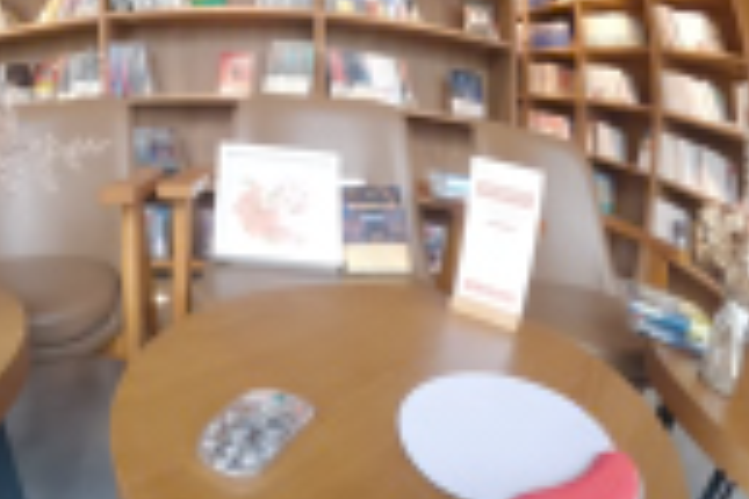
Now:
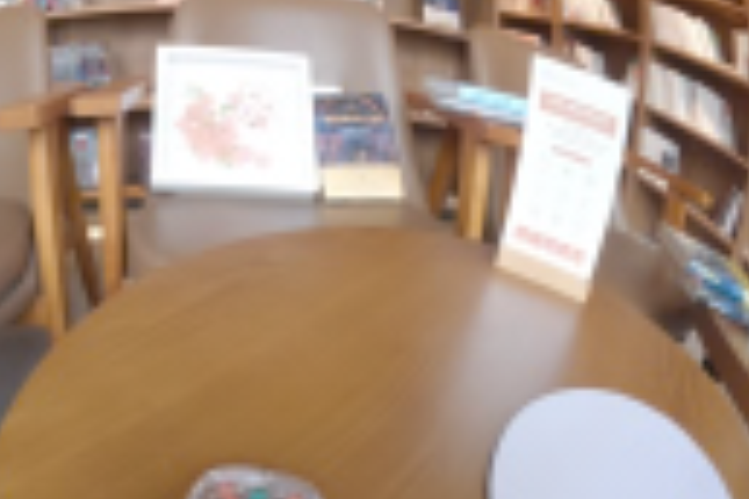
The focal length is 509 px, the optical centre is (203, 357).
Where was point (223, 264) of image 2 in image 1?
[259, 302]
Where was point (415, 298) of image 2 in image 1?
[381, 325]
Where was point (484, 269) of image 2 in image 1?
[442, 311]
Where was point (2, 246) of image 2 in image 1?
[96, 292]
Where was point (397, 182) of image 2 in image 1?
[404, 258]
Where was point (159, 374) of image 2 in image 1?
[216, 352]
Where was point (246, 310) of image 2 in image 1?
[270, 326]
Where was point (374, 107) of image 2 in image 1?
[389, 196]
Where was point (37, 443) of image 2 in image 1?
[147, 377]
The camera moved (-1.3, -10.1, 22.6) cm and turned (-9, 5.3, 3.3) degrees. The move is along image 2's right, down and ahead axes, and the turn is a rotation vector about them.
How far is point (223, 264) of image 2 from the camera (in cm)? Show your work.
Same point in image 1: (259, 302)
Lens distortion: small
Without the rotation = (259, 302) rotated by (9, -5.3, -3.3) degrees = (207, 218)
Parallax in y = 218 - 264 = -46 px
Pixels from centre = 218 - 357 = -139 px
Depth = (focal length * move down - pixels from centre * move ahead) / parallax = (509 * (-10.1) - (-139) * 22.6) / (-46) = (-5140.9 - (-3141.4)) / (-46) = -1999.5 / (-46) = 43.5 cm
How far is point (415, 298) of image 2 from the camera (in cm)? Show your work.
Same point in image 1: (381, 325)
Lens distortion: too large to triangulate
Depth: about 38.9 cm
